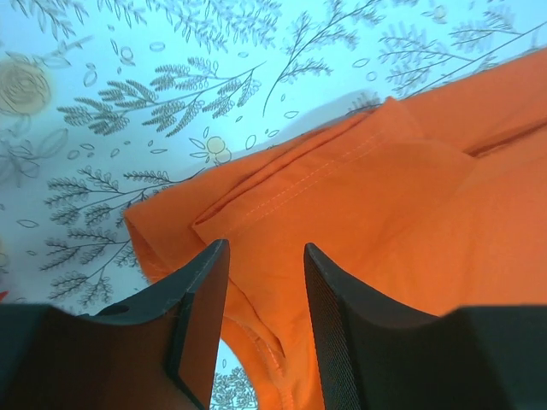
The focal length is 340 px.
[request] How far should you strafe to line up with the cloth near 385,188? Answer in centimeters.
[reply] 7.7 cm to the right
[request] How much reach is still needed along the approach axis to get level with the cloth near 385,188? Answer in centimeters.
[reply] 6.6 cm
